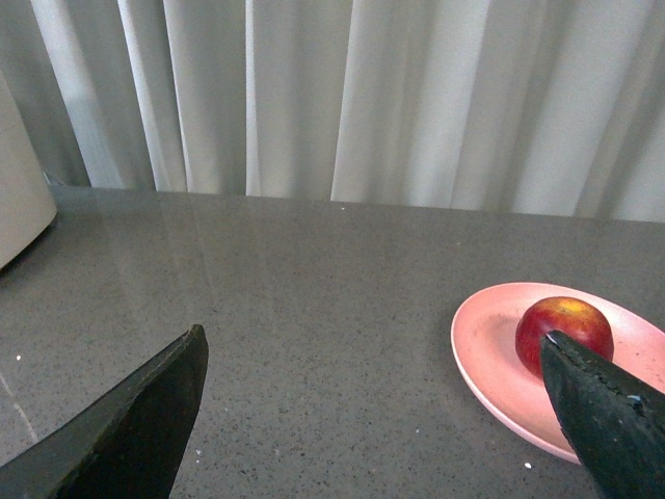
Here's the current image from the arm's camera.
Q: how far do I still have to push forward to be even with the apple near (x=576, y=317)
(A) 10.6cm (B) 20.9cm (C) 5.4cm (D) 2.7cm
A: (B) 20.9cm
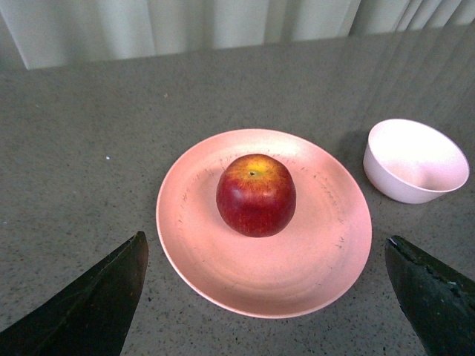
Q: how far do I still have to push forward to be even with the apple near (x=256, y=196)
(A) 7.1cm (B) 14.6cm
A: (B) 14.6cm
